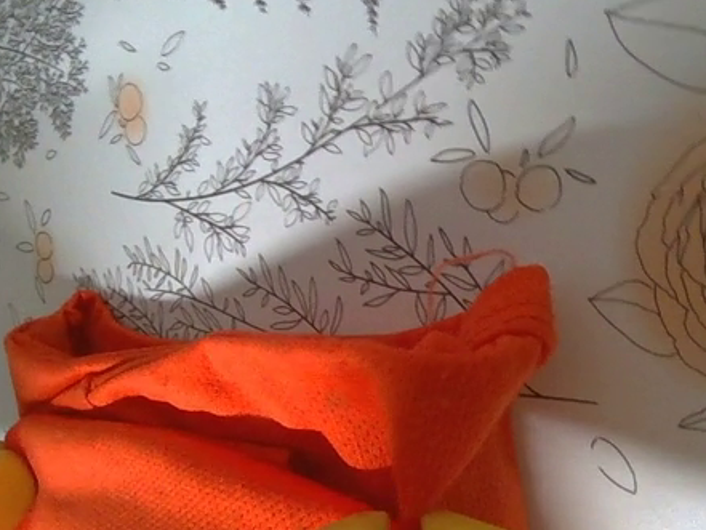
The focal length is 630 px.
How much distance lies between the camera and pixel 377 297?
130 mm

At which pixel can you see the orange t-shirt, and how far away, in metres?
(280, 415), 0.123 metres

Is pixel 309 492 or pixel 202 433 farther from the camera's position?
pixel 202 433

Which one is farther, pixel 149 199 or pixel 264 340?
pixel 149 199

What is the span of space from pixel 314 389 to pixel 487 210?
0.149 feet

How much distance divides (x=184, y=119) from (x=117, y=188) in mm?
33

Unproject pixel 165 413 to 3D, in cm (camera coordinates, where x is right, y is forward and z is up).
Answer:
(-4.3, 14.6, -3.5)

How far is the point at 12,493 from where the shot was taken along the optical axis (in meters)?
0.163

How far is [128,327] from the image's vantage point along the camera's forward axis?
0.181 meters

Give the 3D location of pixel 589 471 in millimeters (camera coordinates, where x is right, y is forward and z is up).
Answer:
(42, 105, -36)

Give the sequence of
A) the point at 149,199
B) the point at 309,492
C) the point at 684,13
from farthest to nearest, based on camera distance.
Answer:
the point at 149,199 > the point at 309,492 > the point at 684,13

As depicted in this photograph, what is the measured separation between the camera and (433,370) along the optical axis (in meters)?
0.095

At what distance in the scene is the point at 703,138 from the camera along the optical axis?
0.092 m

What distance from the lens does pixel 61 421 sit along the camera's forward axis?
0.162 meters

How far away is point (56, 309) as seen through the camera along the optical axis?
20.2 cm

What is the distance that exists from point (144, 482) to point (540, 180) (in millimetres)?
102

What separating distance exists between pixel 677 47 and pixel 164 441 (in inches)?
4.86

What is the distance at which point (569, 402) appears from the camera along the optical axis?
0.351ft
